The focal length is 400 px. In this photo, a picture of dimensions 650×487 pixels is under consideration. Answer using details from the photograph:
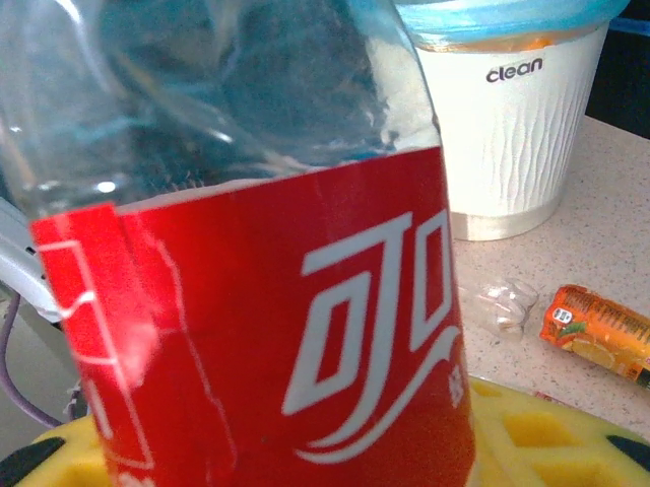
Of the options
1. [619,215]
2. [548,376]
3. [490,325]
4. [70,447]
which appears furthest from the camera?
[619,215]

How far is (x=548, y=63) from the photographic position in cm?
35.4

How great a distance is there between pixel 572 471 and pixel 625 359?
0.357 m

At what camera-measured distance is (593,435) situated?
6.3 centimetres

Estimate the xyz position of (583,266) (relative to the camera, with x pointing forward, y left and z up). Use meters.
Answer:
(0.461, -0.301, -0.022)

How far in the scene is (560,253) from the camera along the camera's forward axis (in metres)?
0.484

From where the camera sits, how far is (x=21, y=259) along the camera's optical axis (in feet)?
1.205

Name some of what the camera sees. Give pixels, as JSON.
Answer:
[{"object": "red-label bottle", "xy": [274, 335]}]

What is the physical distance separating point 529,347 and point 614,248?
0.590ft

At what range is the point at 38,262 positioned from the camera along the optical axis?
1.229 feet

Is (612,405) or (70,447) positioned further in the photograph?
(612,405)

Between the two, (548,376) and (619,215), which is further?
(619,215)

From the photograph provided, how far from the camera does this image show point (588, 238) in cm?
48.9

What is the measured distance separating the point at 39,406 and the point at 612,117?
952mm

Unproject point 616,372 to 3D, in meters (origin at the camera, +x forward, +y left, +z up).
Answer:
(0.348, -0.257, -0.111)

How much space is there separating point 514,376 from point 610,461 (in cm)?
37.6

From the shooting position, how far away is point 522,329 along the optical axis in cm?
42.4

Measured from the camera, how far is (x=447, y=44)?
1.132ft
